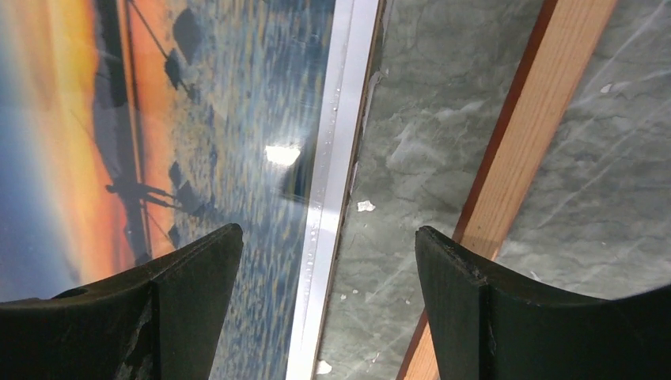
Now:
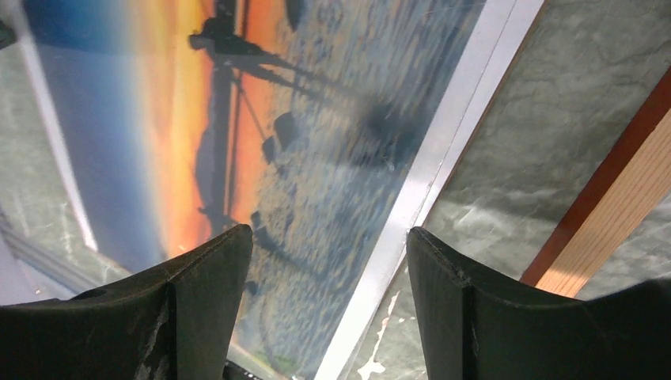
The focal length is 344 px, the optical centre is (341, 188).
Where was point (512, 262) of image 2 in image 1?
[450, 197]
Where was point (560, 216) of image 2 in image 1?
[490, 132]
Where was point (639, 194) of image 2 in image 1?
[559, 70]
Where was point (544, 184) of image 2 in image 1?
[470, 96]
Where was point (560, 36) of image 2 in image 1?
out of view
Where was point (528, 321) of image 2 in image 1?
on the gripper
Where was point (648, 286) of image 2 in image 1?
on the gripper
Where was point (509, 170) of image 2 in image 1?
[435, 86]
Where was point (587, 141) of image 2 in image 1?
[504, 40]
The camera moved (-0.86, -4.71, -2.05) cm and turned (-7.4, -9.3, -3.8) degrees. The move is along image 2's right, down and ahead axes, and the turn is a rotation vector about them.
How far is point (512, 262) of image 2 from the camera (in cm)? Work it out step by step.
In image 1: (450, 197)
Lens distortion: small
Corrected for the turn = (450, 197) rotated by (7.4, 9.3, 3.8) degrees = (517, 161)
Shift in y = 161 − 262 = -101 px
Pixels from centre = 161 − 188 = -27 px
Depth = (focal length × move down − pixels from centre × move ahead) ÷ shift = (344 × (-4.71) − (-27) × (-2.05)) ÷ (-101) = (-1620.24 − 55.35) ÷ (-101) = -1675.59 ÷ (-101) = 16.6 cm
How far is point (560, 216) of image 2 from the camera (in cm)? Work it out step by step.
In image 1: (490, 132)
Lens distortion: small
Corrected for the turn = (490, 132) rotated by (7.4, 9.3, 3.8) degrees = (574, 91)
Shift in y = 91 − 216 = -125 px
Pixels from centre = 91 − 188 = -97 px
Depth = (focal length × move down − pixels from centre × move ahead) ÷ shift = (344 × (-4.71) − (-97) × (-2.05)) ÷ (-125) = (-1620.24 − 198.85) ÷ (-125) = -1819.09 ÷ (-125) = 14.6 cm
